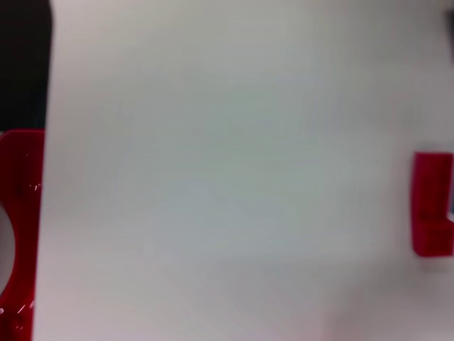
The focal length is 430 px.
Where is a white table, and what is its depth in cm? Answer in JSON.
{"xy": [227, 178], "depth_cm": 21.3}
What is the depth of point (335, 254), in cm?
20.8
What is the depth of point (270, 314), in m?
0.204
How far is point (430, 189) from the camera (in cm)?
20.3
